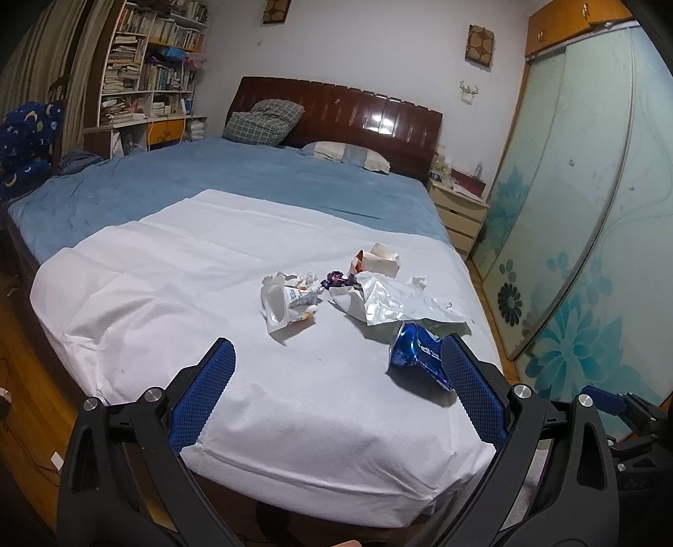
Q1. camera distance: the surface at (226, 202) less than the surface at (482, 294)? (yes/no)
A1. yes

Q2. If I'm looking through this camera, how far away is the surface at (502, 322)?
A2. about 4 ft

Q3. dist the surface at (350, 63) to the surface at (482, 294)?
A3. about 7 ft

